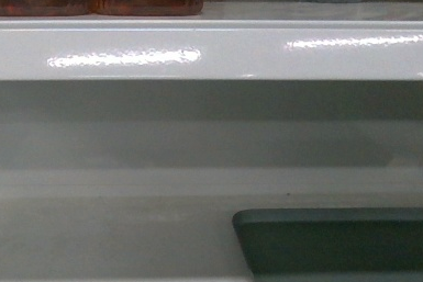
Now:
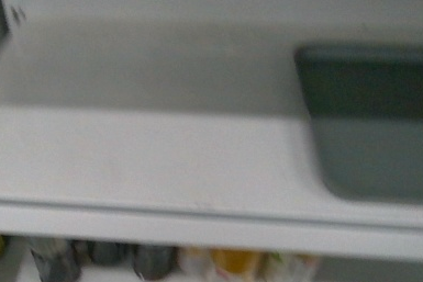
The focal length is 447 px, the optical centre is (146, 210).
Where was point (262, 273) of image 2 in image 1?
out of view
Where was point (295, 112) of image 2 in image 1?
[239, 272]
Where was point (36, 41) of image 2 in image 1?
[3, 220]
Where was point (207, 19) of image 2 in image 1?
[155, 194]
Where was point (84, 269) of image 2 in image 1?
out of view
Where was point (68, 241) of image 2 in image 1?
out of view
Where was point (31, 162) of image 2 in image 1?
out of view
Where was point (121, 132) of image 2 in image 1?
out of view
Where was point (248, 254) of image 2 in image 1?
out of view
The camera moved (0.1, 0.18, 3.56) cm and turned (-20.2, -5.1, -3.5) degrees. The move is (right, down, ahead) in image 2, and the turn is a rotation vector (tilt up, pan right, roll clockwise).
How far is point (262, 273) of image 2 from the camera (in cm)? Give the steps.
Same point in image 1: out of view, so can't triangulate
Depth by eye: about 68.2 cm
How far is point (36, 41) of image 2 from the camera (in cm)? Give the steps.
Same point in image 1: (3, 220)
Lens distortion: small
Corrected for the turn = (3, 220) rotated by (20.2, 5.1, 3.5) degrees = (44, 50)
Shift in y = 50 - 41 = 9 px, too small to triangulate
Depth by eye: about 57.4 cm
